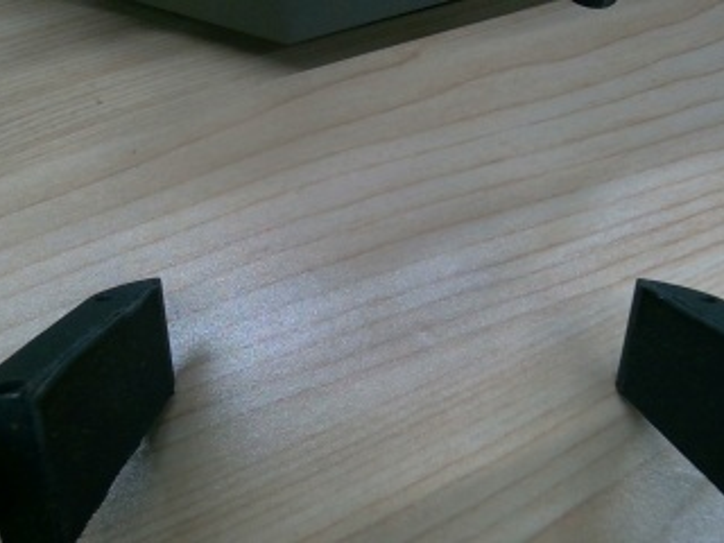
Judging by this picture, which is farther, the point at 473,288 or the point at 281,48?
the point at 281,48

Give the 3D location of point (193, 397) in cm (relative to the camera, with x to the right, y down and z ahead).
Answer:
(-3.4, 2.5, 9.8)

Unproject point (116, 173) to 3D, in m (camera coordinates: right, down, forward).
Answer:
(-0.063, -0.025, 0.123)

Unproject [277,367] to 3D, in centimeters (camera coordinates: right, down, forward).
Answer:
(-1.8, 2.0, 10.2)

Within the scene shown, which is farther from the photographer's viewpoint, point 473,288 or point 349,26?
point 349,26

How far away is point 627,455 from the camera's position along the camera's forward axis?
97 millimetres

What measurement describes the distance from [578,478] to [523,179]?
7.1cm

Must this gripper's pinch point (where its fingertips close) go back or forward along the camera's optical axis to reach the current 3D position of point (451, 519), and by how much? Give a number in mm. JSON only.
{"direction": "back", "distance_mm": 24}

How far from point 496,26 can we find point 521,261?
0.084 metres

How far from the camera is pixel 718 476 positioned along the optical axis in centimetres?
6.9

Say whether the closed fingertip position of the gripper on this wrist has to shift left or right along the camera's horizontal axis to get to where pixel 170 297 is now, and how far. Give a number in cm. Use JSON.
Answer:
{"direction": "left", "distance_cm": 4.8}

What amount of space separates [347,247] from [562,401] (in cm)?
5.7

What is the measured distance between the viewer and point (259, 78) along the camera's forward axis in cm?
14.0

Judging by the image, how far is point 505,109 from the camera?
0.138m

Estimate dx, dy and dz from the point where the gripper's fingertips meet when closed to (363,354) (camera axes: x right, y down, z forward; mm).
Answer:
(-5, 10, -10)

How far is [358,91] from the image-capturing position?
13.9cm

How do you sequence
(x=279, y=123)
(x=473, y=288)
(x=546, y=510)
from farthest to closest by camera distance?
(x=279, y=123) → (x=473, y=288) → (x=546, y=510)

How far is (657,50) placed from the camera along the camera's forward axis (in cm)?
15.1

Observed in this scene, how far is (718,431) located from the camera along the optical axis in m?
0.068

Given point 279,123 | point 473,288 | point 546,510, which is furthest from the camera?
point 279,123

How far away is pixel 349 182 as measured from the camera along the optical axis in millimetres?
125

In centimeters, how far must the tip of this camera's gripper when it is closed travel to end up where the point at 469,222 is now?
2.9

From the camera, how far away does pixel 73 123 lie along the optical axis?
130mm

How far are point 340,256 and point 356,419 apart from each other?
3.7cm

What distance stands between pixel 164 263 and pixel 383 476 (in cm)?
6.7

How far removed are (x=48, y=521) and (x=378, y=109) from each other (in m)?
0.117

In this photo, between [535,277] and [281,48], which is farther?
[281,48]
